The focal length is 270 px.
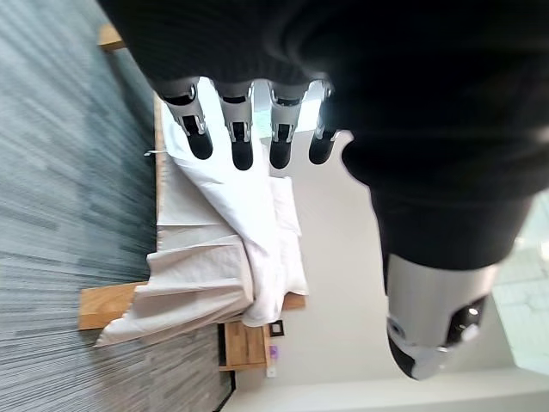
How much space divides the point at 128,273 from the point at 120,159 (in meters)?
0.483

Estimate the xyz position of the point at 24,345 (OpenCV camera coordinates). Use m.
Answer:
(-0.622, 0.348, 0.656)

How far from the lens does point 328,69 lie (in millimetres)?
67

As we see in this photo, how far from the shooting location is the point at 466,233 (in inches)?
2.93

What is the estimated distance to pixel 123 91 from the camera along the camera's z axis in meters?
1.299

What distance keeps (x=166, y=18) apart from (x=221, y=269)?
2.669 ft

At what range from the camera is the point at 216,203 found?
34.26 inches

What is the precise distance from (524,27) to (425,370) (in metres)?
0.135

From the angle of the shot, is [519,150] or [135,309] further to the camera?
[135,309]

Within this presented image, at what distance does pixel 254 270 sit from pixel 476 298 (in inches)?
32.66

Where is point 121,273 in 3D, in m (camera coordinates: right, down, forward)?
(-0.599, 0.268, 1.056)

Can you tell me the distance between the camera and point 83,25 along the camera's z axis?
1094 millimetres

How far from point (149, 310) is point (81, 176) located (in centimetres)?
52.4

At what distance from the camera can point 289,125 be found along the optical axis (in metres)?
0.154

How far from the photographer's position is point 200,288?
79.3 centimetres

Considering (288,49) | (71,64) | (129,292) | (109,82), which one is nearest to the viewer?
(288,49)

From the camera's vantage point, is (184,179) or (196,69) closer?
(196,69)

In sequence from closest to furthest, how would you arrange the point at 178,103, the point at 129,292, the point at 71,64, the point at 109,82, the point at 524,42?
the point at 524,42, the point at 178,103, the point at 129,292, the point at 71,64, the point at 109,82

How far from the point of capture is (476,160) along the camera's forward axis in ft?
0.205

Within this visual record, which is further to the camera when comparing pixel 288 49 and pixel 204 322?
pixel 204 322

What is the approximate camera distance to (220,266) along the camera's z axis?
83.5 centimetres

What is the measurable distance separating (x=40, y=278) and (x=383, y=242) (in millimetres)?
944

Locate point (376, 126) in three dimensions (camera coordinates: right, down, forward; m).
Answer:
(0.025, -0.020, 0.068)
